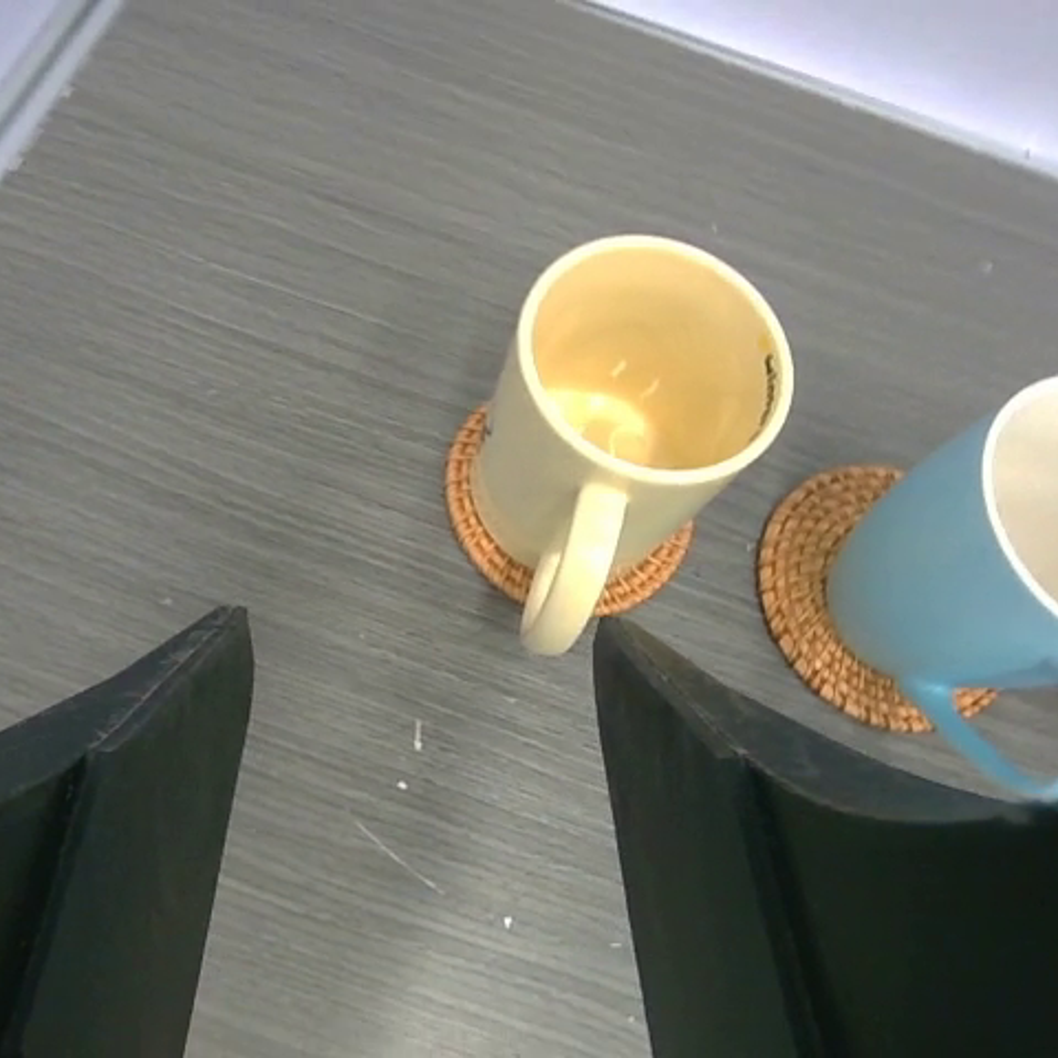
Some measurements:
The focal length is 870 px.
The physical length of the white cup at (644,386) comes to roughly 116 mm.
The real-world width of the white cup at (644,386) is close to 72 mm.
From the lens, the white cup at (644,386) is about 303 mm away.
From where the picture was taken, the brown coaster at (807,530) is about 337 mm away.
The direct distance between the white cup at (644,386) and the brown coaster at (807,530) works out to 95 mm.
